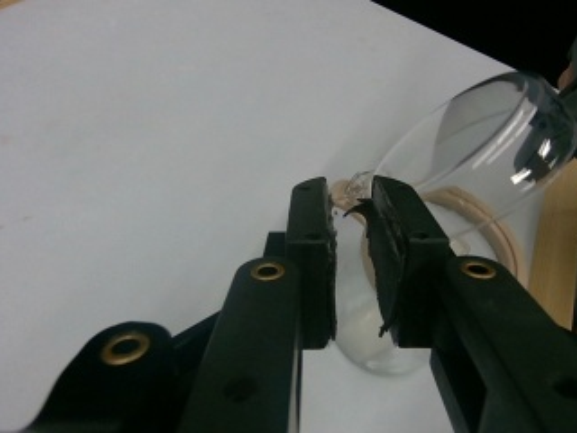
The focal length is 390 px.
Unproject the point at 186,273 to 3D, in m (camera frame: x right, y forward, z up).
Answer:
(-0.063, 0.251, -0.036)

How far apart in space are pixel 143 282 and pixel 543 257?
31.1 centimetres

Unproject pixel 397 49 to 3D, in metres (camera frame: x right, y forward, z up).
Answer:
(0.133, 0.462, 0.202)

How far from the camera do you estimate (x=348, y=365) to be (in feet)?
0.772

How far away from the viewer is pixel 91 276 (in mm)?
238

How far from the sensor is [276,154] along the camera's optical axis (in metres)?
0.325

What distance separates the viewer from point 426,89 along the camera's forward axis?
42.4 centimetres

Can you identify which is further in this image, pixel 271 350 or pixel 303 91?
pixel 303 91

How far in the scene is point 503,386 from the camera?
0.155 ft

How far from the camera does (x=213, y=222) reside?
275 mm

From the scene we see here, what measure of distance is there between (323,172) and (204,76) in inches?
5.74

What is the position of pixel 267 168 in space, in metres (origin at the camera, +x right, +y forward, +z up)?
(-0.016, 0.314, 0.038)

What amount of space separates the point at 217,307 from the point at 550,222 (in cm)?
30.4

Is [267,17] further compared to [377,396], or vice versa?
[267,17]

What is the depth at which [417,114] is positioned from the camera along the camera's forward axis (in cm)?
39.4

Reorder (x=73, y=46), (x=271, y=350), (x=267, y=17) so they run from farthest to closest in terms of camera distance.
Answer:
1. (x=267, y=17)
2. (x=73, y=46)
3. (x=271, y=350)

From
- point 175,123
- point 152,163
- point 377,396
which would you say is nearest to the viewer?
point 377,396

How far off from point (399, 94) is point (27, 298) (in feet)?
1.192

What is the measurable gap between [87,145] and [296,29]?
27.0 cm

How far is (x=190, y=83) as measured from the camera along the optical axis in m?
0.355

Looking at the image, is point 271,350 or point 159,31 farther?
point 159,31

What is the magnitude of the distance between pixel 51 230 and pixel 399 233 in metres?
0.238

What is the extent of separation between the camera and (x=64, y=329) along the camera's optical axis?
21.9 cm
